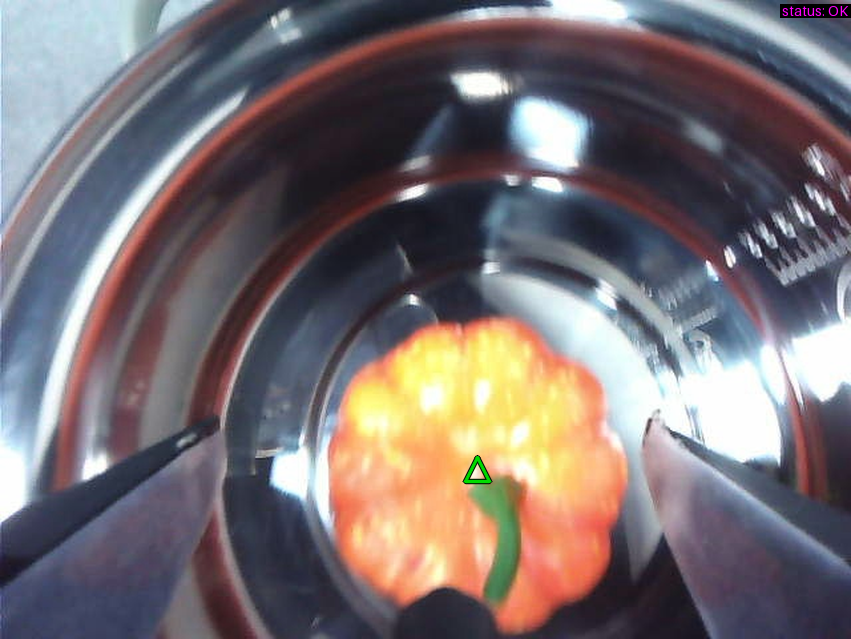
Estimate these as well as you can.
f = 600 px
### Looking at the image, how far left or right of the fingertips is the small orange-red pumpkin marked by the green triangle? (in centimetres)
1.0 cm right

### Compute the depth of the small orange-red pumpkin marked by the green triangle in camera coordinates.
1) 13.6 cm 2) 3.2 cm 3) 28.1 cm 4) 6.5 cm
1) 13.6 cm

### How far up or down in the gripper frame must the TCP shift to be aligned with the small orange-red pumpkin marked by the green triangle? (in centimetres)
0.8 cm down

